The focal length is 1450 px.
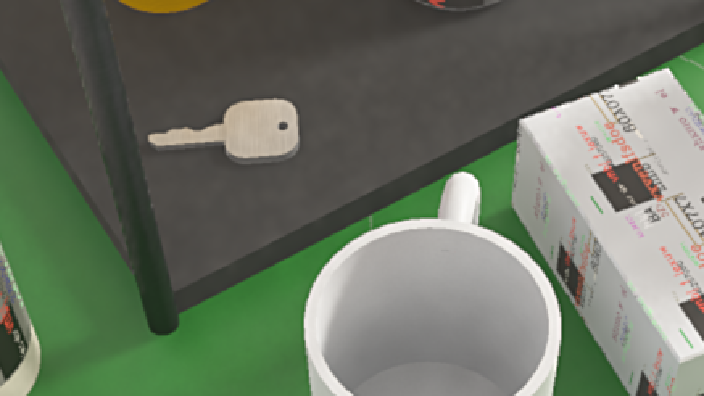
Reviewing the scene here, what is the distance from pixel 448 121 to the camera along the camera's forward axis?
511mm

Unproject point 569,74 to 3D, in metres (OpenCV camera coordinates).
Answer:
(0.078, -0.044, 0.523)

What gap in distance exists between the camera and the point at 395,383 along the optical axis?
0.457 m

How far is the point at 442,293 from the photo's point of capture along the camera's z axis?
431mm

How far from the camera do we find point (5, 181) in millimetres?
519

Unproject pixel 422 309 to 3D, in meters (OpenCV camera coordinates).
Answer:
(0.021, 0.034, 0.438)

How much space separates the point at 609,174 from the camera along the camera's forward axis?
1.484 feet

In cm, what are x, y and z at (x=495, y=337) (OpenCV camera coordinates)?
(4.3, 4.2, 43.6)

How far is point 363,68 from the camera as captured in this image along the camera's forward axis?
52.8 centimetres

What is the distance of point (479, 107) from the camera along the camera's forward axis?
1.690 ft

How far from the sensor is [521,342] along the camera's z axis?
424 mm

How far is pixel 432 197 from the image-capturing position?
0.508 m
